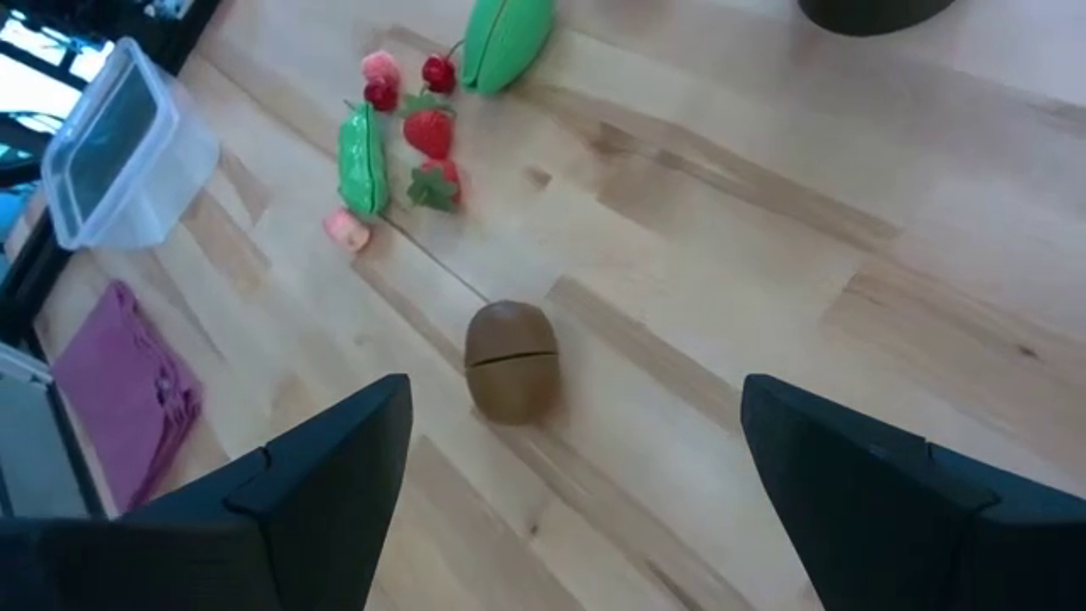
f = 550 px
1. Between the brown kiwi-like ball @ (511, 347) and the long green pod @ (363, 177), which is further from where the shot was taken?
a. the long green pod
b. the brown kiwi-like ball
a
